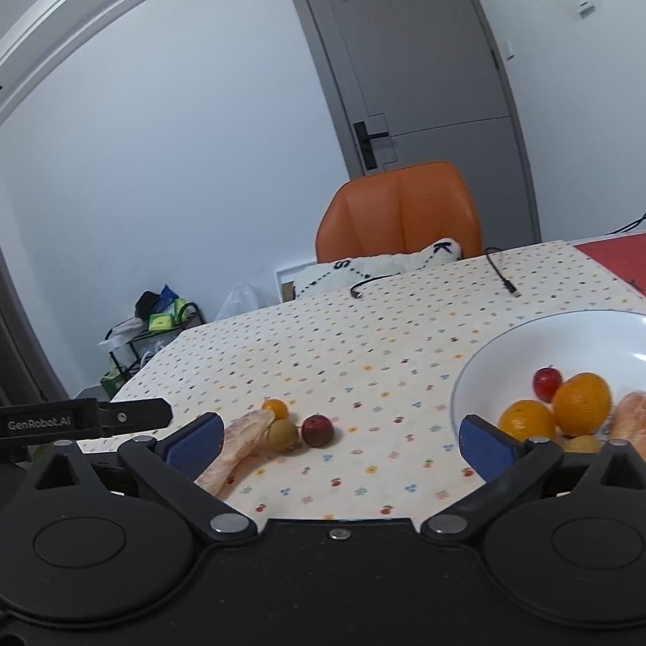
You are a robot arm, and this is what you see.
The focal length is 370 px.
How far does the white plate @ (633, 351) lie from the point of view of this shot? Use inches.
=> 9 inches
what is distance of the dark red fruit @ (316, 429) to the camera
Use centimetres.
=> 27 centimetres
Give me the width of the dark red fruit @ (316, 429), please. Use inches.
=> 1 inch
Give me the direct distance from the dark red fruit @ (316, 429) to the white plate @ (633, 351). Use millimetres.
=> 256 millimetres
